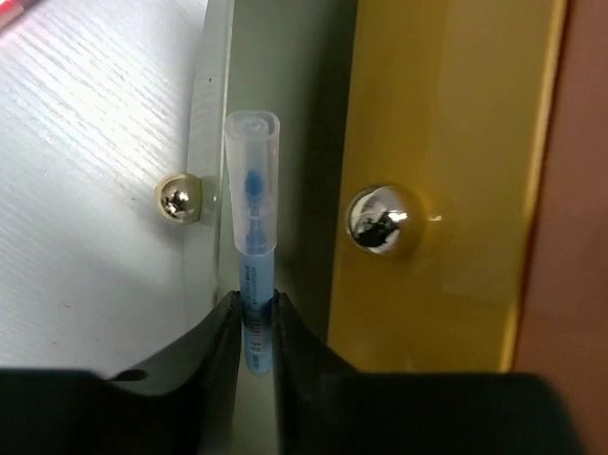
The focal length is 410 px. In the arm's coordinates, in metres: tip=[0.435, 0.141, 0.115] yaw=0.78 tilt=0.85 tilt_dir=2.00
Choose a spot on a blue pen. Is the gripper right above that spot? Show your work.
Blue pen: at (251, 130)
Going straight down, the gripper lands at: (256, 302)
Error right in the image ≈ -0.017 m
Error up in the image ≈ 0.052 m
Image right, in the arm's axes = (cos(yaw), sin(yaw)) = (cos(0.78), sin(0.78)) = (0.711, 0.703)
Image up, in the arm's axes = (-sin(yaw), cos(yaw)) = (-0.703, 0.711)
Move = error right · image right + error up · image up = -0.017 · (0.711, 0.703) + 0.052 · (-0.703, 0.711) = (-0.049, 0.025) m
Target = tip + move = (0.435, 0.141) + (-0.049, 0.025) = (0.386, 0.166) m
Distance to move = √((-0.049)² + 0.025²) = 0.055 m
Lined up (within 0.02 m)? 0.055 ≥ 0.02, so no
